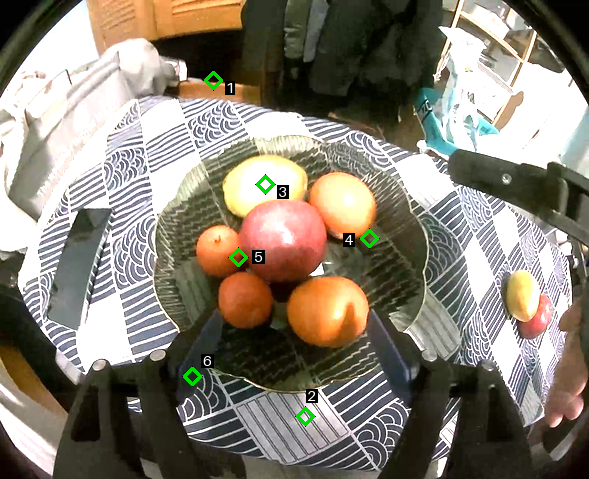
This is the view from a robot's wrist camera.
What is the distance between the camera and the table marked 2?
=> 6.1 inches
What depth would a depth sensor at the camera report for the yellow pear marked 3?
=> 7.4 inches
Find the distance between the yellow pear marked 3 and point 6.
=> 6.2 inches
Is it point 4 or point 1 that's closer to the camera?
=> point 4
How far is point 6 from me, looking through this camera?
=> 2.8 inches
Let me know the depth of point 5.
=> 7.4 inches
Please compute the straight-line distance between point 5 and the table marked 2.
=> 5.9 inches
